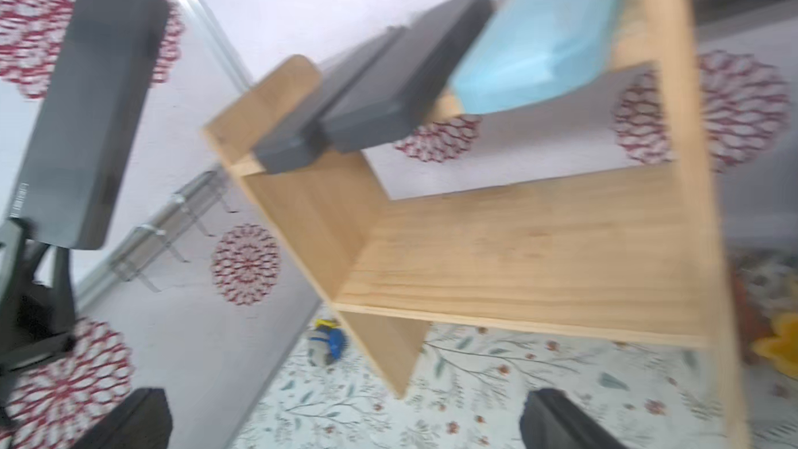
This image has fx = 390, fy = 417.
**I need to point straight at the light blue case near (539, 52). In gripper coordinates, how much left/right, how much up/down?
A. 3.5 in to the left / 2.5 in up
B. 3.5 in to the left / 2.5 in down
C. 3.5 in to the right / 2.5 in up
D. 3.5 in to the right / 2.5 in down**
C

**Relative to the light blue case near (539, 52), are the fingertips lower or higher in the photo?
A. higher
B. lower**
B

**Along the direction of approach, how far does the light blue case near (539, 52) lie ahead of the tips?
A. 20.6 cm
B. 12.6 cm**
B

